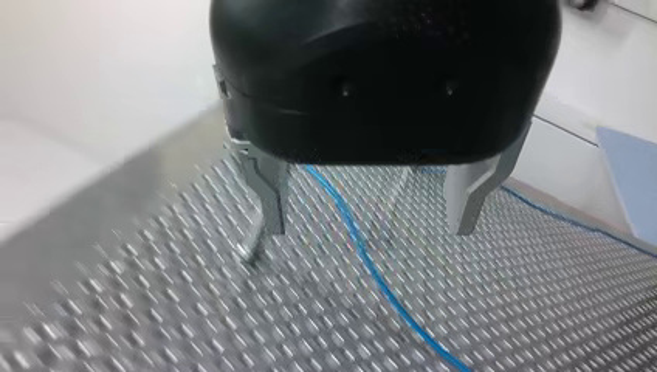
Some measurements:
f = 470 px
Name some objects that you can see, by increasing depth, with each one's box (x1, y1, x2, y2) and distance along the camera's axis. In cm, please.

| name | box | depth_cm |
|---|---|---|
| blue cable | [421, 167, 657, 259] | 71.4 |
| light blue panel | [597, 127, 657, 245] | 108.5 |

